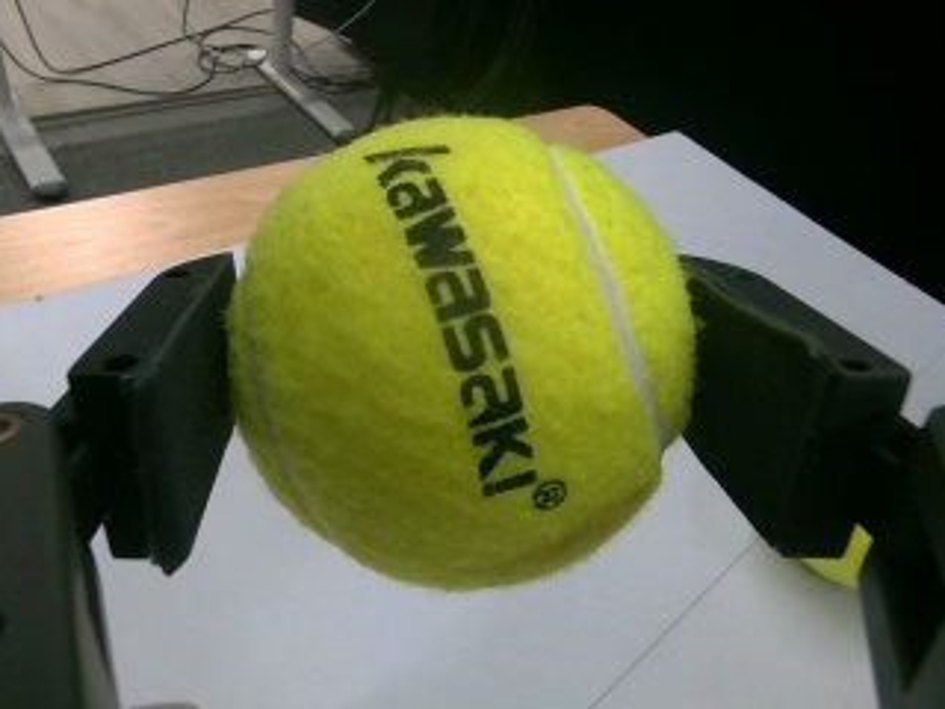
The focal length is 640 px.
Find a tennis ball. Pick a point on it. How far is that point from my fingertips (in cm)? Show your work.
Where the fingertips would meet: at (438, 327), depth ≈ 10.8 cm
Tennis ball: at (459, 317), depth ≈ 6.0 cm
Ahead = object depth - fingertip depth = 6.0 - 10.8 = -4.8 cm
Right of the fingertips ≈ 0.0 cm
Down from the fingertips ≈ 0.1 cm
Distance = sqrt(ahead^2 + right^2 + down^2) = sqrt((-4.8)^2 + 0.0^2 + 0.1^2) = 4.8 cm
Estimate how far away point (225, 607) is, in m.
0.242
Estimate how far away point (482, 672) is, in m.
0.245
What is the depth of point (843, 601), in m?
0.304
